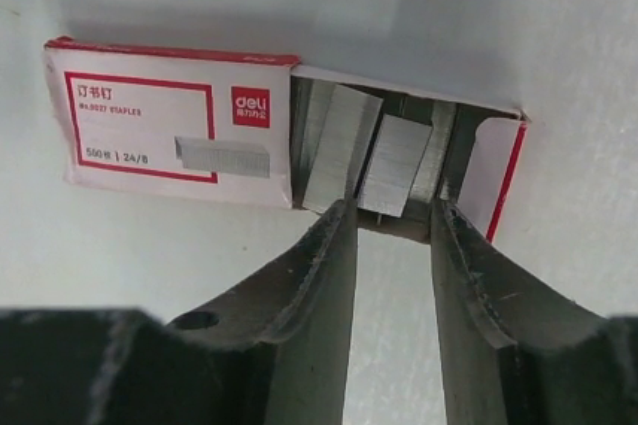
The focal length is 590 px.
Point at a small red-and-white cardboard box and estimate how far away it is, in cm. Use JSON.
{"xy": [130, 103], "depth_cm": 15.2}
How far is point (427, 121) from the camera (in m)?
0.146
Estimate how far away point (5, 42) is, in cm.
16.3
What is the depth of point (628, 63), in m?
0.134
